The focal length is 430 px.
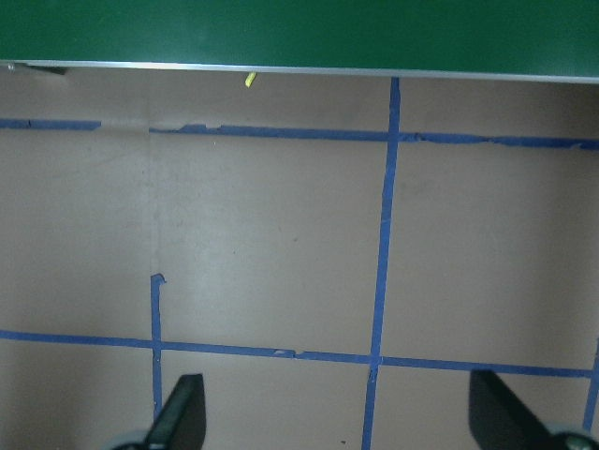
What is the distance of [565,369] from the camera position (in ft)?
1.535

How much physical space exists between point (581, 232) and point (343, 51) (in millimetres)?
304

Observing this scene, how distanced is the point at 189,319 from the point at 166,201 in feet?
0.442

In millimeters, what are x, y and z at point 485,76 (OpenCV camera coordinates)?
(148, -121, 352)

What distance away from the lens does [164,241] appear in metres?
0.472

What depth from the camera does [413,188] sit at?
444mm

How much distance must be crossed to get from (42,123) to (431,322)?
46.6 cm

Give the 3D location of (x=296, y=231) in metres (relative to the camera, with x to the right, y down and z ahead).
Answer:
(-0.008, 0.007, 0.460)

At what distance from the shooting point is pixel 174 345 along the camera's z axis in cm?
49.3

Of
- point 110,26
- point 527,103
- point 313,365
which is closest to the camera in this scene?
point 110,26

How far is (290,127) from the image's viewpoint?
17.36 inches

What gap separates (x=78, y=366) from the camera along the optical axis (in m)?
0.506

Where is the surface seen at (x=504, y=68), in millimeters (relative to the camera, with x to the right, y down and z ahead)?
(163, -126, 349)

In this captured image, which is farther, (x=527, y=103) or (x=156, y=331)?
(x=156, y=331)

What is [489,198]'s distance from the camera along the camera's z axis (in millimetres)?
440

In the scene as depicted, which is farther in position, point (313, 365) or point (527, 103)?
point (313, 365)

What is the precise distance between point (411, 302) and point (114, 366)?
0.347m

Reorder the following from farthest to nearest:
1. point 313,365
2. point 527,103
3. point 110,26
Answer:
point 313,365 → point 527,103 → point 110,26

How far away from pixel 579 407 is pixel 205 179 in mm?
478

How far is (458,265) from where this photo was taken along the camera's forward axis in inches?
17.92

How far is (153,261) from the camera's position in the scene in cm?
47.7

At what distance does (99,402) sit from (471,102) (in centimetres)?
53.1

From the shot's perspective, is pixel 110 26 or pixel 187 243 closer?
pixel 110 26
